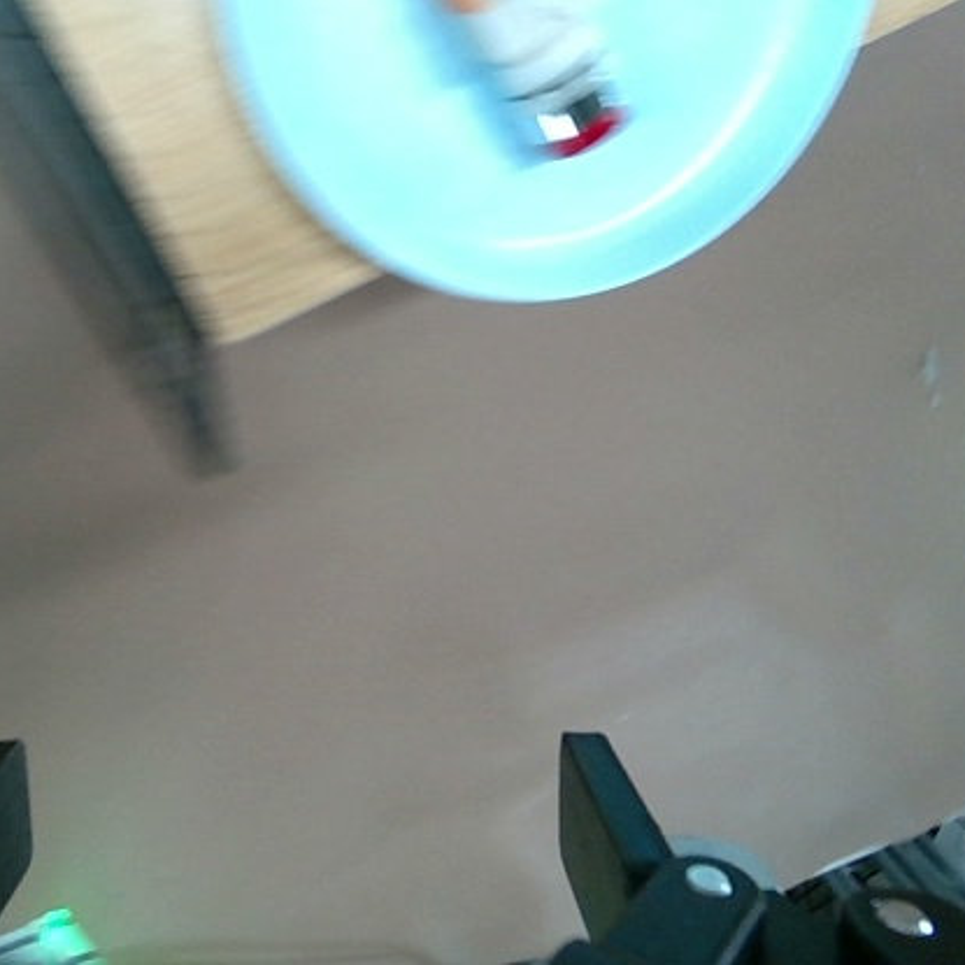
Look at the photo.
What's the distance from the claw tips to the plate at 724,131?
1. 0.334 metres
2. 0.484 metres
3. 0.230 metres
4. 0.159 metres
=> 3
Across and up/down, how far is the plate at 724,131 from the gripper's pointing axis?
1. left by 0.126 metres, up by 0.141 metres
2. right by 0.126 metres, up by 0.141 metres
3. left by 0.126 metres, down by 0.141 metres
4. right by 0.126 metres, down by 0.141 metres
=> 2
